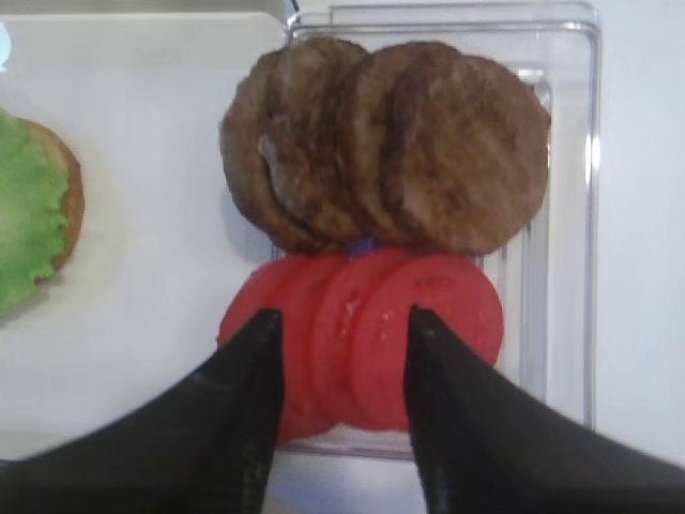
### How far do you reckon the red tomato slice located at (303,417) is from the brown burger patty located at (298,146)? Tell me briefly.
Best guess: 10.9cm.

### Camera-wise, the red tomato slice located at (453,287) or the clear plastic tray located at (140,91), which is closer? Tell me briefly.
The closer one is the red tomato slice.

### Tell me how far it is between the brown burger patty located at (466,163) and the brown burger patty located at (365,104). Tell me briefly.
~5.0cm

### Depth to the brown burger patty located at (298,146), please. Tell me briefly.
Close to 19.2cm.

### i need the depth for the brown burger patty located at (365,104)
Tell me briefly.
It's 20.3cm away.

